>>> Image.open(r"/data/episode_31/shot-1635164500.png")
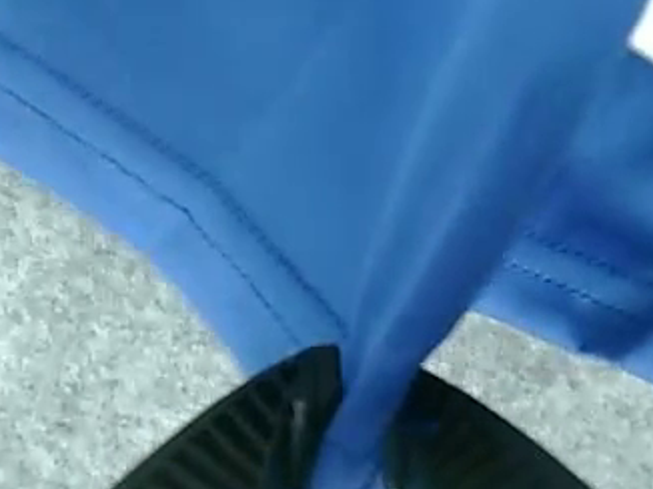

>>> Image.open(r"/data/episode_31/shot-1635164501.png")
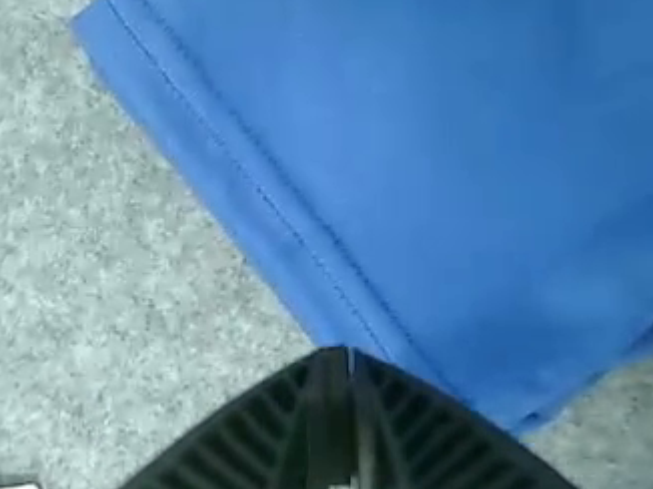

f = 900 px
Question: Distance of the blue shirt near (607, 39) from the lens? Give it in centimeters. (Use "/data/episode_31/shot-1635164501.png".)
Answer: 20.9

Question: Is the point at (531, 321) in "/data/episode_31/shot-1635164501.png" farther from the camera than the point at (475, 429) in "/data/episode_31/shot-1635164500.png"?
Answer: Yes.

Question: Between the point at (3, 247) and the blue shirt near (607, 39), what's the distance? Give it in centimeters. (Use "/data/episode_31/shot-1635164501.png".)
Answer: 16.1

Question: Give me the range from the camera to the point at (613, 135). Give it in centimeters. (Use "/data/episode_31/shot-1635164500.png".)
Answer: 16.7

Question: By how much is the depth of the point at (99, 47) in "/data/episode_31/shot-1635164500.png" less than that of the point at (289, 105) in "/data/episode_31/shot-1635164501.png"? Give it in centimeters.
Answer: 5.4

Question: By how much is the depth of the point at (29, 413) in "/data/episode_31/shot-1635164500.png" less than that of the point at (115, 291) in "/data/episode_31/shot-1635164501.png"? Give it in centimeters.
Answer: 3.3

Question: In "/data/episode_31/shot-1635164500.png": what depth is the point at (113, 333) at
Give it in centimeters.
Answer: 19.8

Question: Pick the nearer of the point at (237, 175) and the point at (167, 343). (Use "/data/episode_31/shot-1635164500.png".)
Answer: point at (237, 175)

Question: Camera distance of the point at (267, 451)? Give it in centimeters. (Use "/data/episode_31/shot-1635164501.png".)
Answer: 11.0

